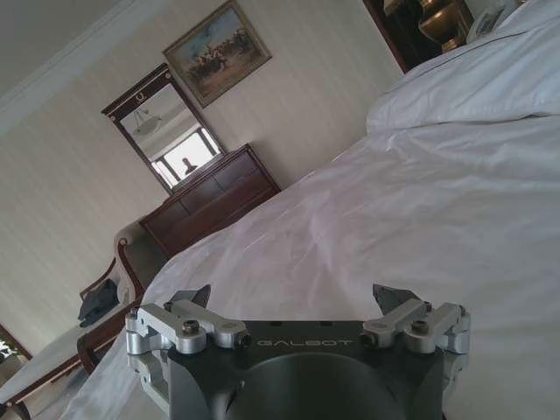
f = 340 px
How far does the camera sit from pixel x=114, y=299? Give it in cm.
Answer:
Estimated at 303.3 cm.
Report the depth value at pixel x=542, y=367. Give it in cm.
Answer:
Pixel x=542, y=367 sits about 23.2 cm away.
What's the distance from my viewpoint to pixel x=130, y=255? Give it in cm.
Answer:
Depth: 279.3 cm.
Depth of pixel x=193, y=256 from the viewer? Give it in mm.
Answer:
1276 mm, roughly.
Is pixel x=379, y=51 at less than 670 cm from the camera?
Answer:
yep
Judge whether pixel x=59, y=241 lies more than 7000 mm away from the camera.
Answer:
nope
